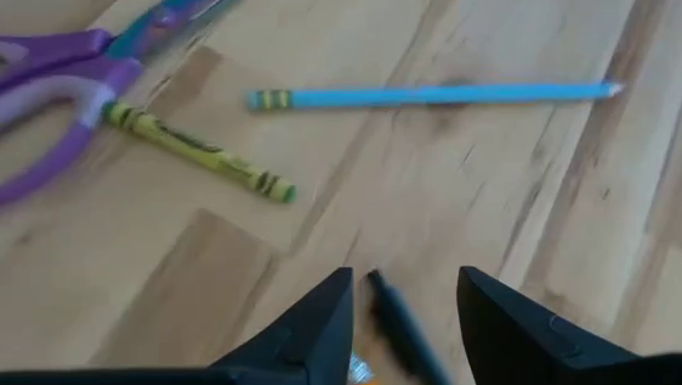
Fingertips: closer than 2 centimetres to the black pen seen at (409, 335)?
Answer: No.
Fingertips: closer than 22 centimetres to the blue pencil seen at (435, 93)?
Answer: Yes.
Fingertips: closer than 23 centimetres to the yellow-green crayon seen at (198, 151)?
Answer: Yes.
